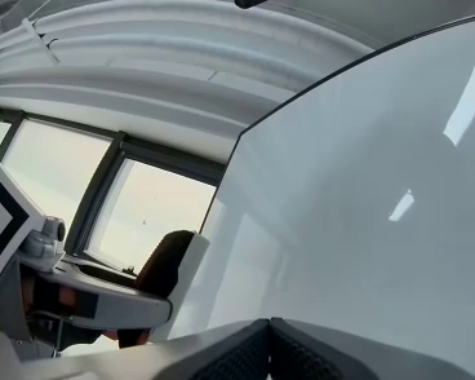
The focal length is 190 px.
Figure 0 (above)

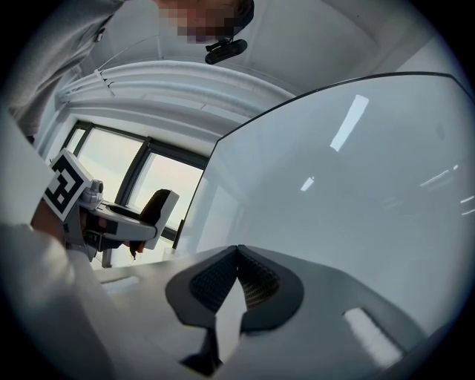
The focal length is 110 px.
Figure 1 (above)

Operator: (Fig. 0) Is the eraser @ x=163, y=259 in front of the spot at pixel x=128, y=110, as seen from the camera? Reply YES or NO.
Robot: YES
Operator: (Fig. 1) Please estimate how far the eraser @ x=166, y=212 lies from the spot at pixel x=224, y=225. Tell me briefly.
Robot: My estimate is 21.2 cm.
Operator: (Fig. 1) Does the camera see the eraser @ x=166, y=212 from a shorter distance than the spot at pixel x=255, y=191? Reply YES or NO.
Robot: YES
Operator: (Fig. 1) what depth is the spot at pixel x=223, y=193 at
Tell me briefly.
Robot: 42.8 cm or so.
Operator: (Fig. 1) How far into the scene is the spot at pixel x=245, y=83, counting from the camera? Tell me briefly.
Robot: It's roughly 59.6 cm from the lens.
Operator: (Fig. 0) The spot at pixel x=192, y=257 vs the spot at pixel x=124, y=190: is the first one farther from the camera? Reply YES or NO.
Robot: NO
